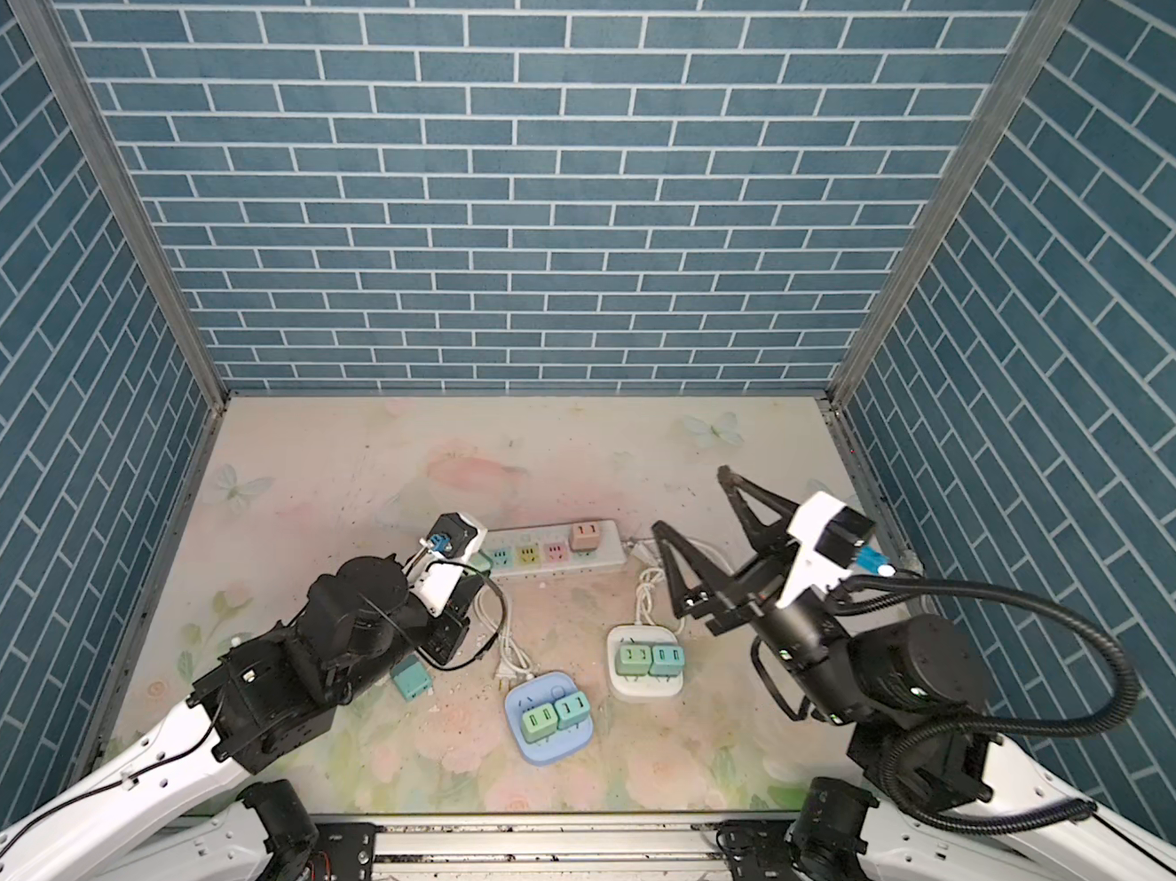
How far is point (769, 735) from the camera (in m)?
0.846
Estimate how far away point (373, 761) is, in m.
0.825
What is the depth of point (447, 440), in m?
1.164
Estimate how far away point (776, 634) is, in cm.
51.8
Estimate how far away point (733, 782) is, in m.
0.811
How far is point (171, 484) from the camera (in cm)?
111.8
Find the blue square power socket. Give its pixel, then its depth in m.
(572, 742), 0.813 m
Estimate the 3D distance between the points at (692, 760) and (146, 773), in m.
0.639
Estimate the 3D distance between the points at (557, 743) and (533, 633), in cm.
16.2
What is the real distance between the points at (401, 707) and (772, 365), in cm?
89.7
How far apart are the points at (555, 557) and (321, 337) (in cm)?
58.1
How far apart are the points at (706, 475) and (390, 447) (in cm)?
55.3
